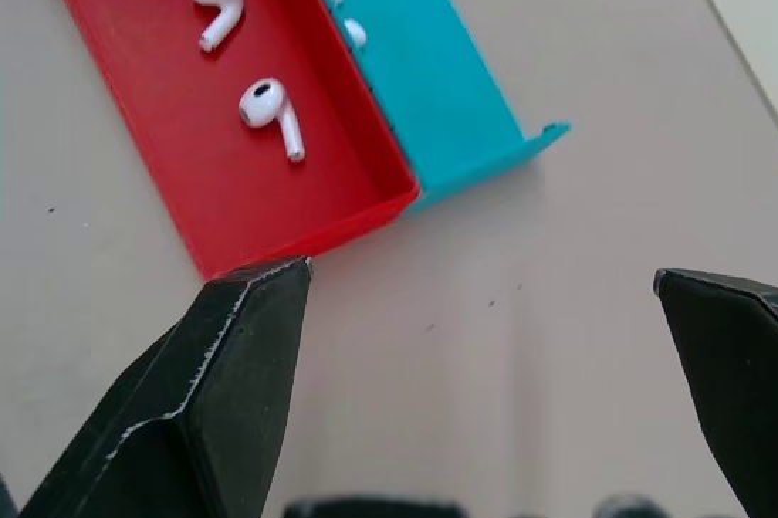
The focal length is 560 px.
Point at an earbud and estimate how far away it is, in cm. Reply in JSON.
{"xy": [263, 102], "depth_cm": 19.9}
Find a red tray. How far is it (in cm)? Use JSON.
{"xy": [351, 162], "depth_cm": 21.4}
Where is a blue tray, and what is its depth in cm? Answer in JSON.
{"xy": [452, 122], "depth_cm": 23.5}
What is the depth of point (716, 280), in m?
0.087
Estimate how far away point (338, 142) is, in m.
0.215
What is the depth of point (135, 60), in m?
0.196
